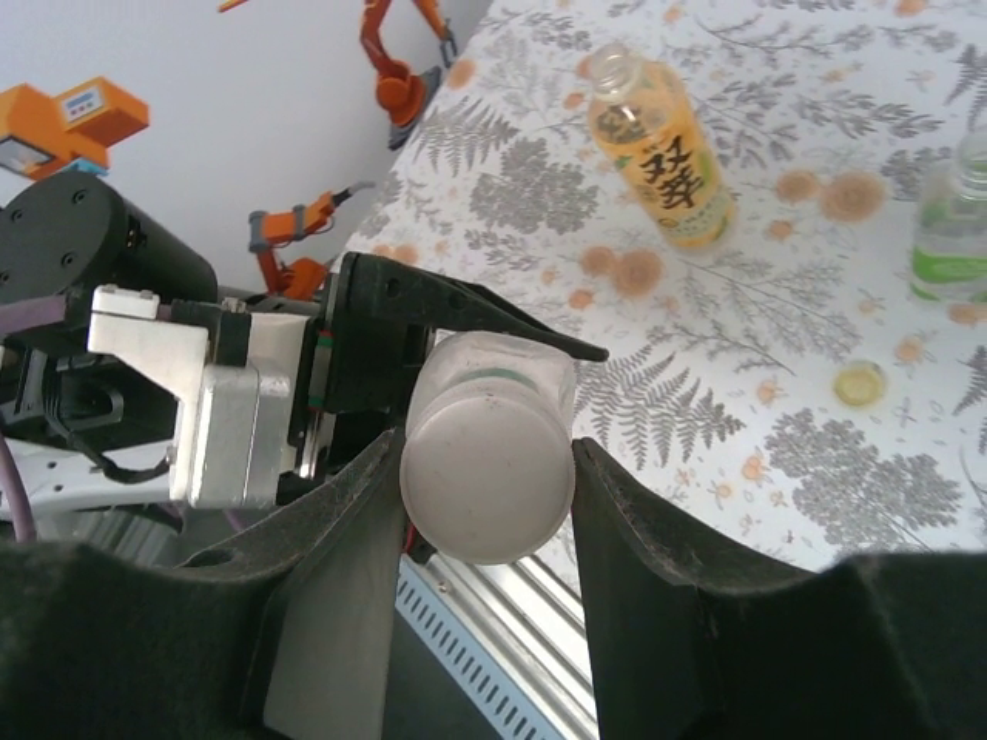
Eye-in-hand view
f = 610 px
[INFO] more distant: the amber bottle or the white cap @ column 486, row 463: the amber bottle
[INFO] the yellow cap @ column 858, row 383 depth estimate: 43 cm
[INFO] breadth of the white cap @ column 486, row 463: 4 cm
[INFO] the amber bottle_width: 6 cm
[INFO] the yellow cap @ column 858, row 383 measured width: 3 cm
